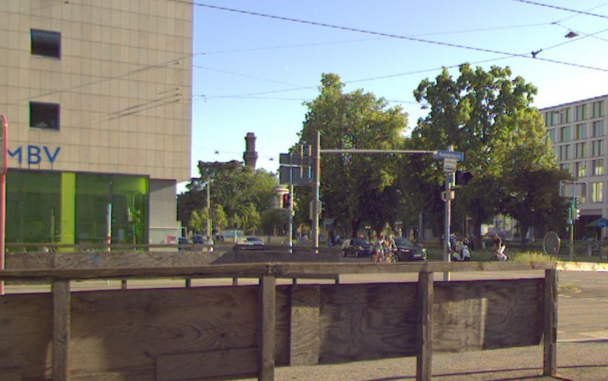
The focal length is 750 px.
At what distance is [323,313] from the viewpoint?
6.08 m

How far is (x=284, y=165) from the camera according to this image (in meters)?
35.4

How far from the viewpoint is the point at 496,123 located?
203 ft

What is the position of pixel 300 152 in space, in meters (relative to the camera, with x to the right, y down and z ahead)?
(-0.07, -1.71, 35.63)

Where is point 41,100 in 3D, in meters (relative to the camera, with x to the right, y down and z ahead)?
(-13.34, -4.38, 41.76)

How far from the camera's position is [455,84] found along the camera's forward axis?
6781cm

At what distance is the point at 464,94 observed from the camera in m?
63.1

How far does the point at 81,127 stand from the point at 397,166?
37.5m

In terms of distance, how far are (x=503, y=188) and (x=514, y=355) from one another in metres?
53.0

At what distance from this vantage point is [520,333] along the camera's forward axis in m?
6.83

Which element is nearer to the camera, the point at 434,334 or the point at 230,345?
the point at 230,345

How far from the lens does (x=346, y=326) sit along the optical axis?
243 inches

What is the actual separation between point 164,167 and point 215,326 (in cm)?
3516

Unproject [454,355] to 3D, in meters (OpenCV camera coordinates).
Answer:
(1.65, 1.73, 7.96)

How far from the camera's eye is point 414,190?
71.9 meters

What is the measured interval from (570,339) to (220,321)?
17.9 ft

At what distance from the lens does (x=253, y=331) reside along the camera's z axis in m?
5.87

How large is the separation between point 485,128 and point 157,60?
3483cm

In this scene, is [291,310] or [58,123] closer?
[291,310]

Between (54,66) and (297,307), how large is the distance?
3526cm

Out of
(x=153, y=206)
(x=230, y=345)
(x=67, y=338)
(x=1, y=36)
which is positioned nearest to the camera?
(x=67, y=338)

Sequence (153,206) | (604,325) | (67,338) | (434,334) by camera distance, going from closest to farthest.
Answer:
(67,338)
(434,334)
(604,325)
(153,206)

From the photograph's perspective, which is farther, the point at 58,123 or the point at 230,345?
the point at 58,123
